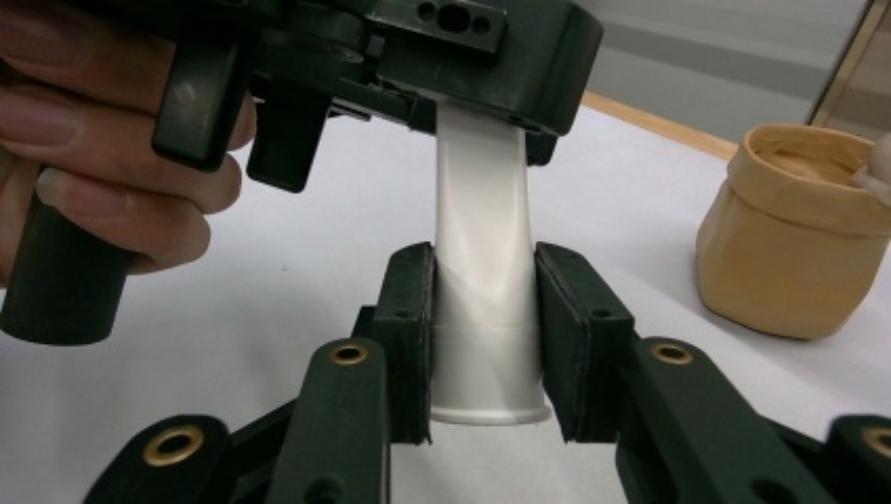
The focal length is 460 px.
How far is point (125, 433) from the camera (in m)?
0.174
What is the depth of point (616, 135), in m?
0.415
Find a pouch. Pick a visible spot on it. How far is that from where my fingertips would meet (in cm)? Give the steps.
Where the fingertips would meet: at (480, 278), depth ≈ 11.2 cm
Pouch: at (793, 236), depth ≈ 19.2 cm
Ahead = object depth − fingertip depth = 19.2 − 11.2 = 8.0 cm
Right of the fingertips ≈ 13.9 cm
Down from the fingertips ≈ -1.3 cm
Total distance = √(ahead² + right² + down²) = √(8.0² + 13.9² + (-1.3)²) = 16.1 cm
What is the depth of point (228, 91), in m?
0.099
